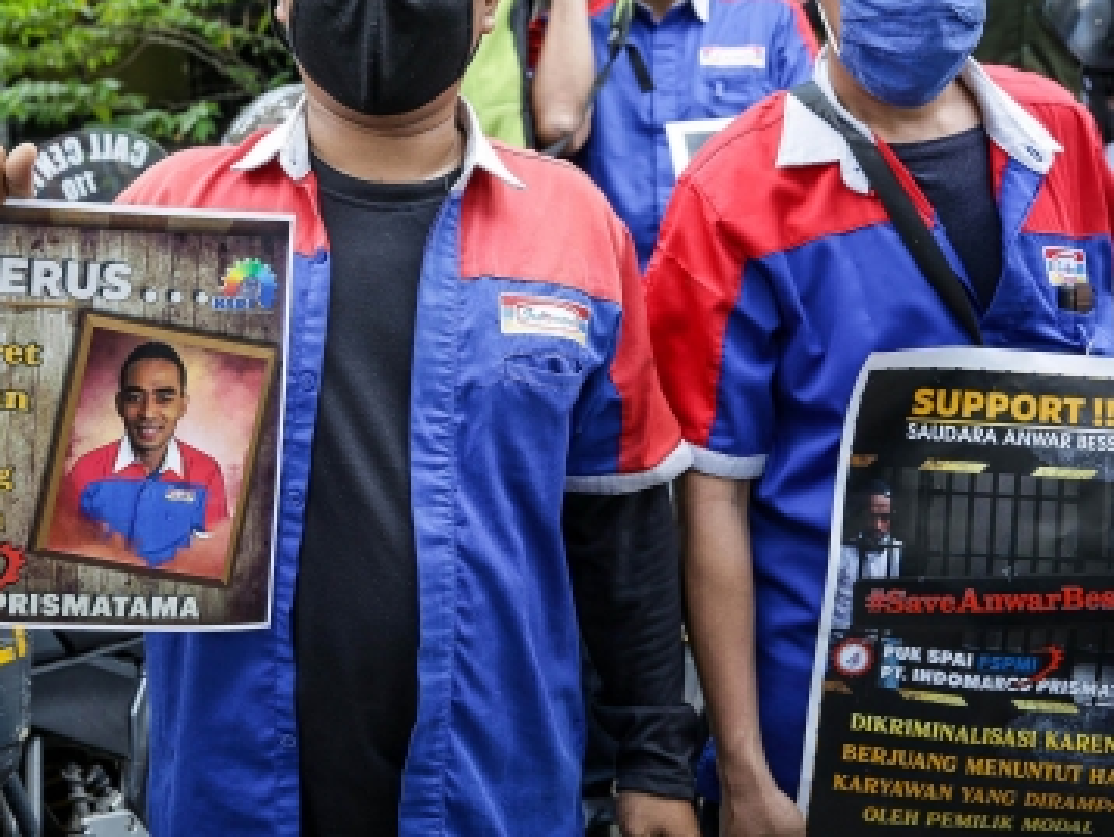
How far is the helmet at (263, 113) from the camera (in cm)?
410.5
